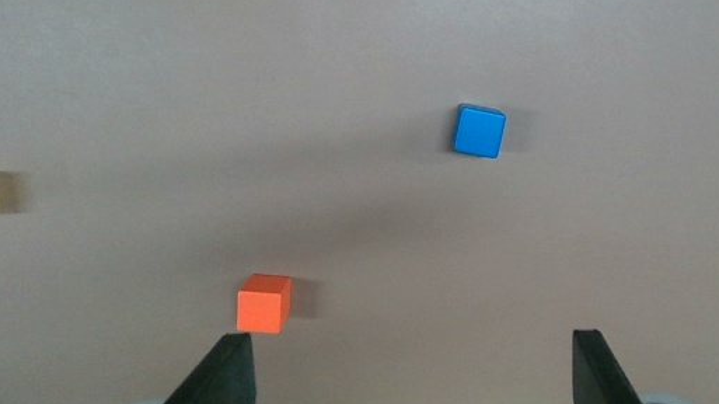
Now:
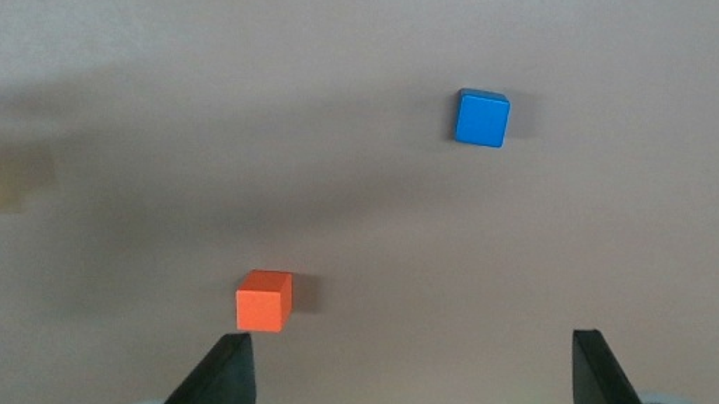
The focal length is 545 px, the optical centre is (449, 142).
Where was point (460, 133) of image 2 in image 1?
[458, 145]
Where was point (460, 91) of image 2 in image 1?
[459, 106]
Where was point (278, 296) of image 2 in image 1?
[278, 298]
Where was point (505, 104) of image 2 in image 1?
[501, 118]
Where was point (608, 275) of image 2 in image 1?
[596, 286]
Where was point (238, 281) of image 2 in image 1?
[239, 283]
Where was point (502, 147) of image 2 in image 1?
[497, 159]
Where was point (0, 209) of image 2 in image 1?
[10, 208]
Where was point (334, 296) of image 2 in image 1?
[331, 301]
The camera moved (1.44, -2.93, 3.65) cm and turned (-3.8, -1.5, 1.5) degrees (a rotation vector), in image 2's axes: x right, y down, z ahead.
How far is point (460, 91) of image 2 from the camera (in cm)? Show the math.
Match in image 1: (459, 106)
Lens distortion: small
Without the rotation = (459, 106) rotated by (3.8, 1.5, -1.5) degrees = (472, 69)
Parallax in y = 69 - 91 = -22 px
Pixels from centre = 69 - 142 = -73 px
Depth = (focal length * move down - pixels from centre * move ahead) / parallax = (545 * (-2.93) - (-73) * 3.65) / (-22) = (-1596.85 - (-266.45)) / (-22) = -1330.4 / (-22) = 60.5 cm
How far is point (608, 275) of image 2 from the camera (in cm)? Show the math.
Match in image 1: (596, 286)
Lens distortion: small
Without the rotation = (596, 286) rotated by (3.8, 1.5, -1.5) degrees = (612, 245)
Parallax in y = 245 - 275 = -30 px
Pixels from centre = 245 - 142 = 103 px
Depth = (focal length * move down - pixels from centre * move ahead) / parallax = (545 * (-2.93) - 103 * 3.65) / (-30) = (-1596.85 - 375.95) / (-30) = -1972.8 / (-30) = 65.8 cm
